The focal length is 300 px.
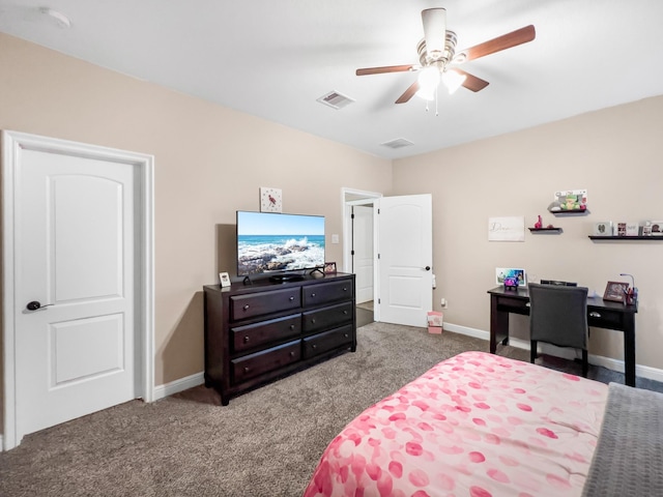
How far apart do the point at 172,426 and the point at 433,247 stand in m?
3.80

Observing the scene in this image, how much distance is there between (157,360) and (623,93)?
4824 millimetres

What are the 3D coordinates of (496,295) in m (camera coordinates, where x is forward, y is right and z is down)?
(3.27, 1.83, 0.52)

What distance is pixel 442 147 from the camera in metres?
4.31

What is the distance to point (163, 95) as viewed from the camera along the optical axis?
2572mm

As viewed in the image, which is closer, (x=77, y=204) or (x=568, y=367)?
(x=77, y=204)

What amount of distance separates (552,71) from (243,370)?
3.52 meters

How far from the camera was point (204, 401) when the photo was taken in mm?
2510

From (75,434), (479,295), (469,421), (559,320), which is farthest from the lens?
(479,295)

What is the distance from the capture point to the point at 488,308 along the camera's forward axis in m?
3.92

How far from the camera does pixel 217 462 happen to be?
5.95 ft

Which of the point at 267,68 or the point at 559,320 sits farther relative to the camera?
the point at 559,320

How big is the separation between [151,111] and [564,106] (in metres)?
3.91

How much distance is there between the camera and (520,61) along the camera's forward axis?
222cm

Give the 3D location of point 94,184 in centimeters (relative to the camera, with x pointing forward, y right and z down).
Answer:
(232, -186, -50)

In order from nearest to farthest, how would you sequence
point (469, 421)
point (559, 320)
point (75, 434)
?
point (469, 421), point (75, 434), point (559, 320)

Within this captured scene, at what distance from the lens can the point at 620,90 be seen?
2.66 meters

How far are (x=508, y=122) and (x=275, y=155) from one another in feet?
8.87

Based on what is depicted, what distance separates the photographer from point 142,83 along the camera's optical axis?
247 cm

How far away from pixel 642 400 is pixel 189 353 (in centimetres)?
306

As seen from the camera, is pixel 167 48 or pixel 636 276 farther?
pixel 636 276

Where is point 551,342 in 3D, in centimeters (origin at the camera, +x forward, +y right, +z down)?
(279, 208, 88)

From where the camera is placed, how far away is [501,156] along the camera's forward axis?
3.79 meters
